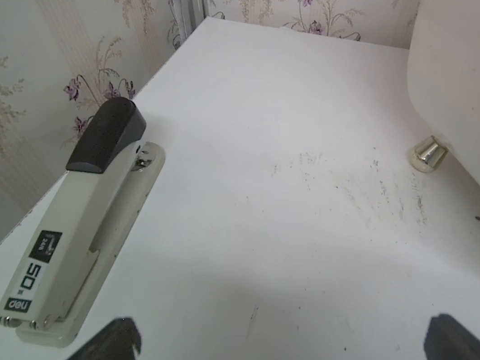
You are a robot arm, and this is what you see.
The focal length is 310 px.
Query: Can you estimate how wide the stapler at (115, 165) actually is?
Result: ~51 millimetres
Query: What's the range from the camera to the stapler at (115, 165)?
Result: ~209 millimetres
